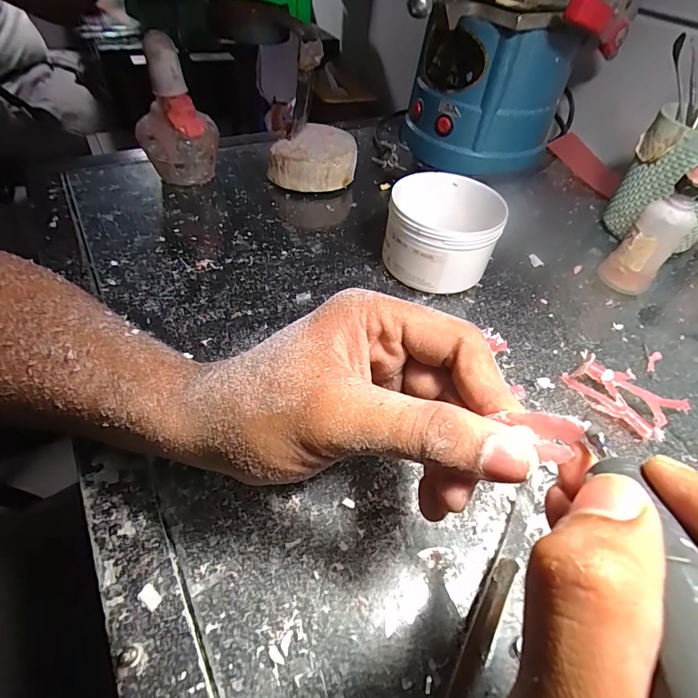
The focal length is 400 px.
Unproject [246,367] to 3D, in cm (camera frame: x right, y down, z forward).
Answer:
(-4.0, 0.7, 15.8)

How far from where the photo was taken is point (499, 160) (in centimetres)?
46.2

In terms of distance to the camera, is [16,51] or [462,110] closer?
[462,110]

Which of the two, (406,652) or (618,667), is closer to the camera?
(618,667)

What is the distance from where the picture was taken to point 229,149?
48.1 cm

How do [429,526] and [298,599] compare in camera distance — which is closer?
[298,599]

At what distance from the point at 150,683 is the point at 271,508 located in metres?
0.08

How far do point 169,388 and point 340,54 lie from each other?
1007 millimetres

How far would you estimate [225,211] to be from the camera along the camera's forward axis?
393mm

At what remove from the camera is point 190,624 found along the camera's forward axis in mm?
180

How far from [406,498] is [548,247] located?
299 millimetres

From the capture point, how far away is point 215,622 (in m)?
0.18

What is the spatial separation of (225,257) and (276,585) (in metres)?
0.25

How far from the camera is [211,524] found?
0.20m

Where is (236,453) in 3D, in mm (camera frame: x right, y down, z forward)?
(-41, 38, 146)

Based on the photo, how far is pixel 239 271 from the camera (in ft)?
1.10

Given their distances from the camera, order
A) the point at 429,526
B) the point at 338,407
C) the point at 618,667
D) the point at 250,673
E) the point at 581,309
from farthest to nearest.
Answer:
the point at 581,309 > the point at 429,526 > the point at 250,673 > the point at 338,407 > the point at 618,667

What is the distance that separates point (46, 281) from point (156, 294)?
0.281 ft

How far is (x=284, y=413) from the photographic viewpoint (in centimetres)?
13.7

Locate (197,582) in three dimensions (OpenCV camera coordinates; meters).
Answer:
(-0.071, 0.109, 0.188)

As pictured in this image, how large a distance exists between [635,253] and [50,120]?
142.0cm

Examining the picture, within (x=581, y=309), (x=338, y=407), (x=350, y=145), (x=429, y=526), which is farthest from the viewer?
(x=350, y=145)

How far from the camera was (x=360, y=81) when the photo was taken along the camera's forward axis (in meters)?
0.87
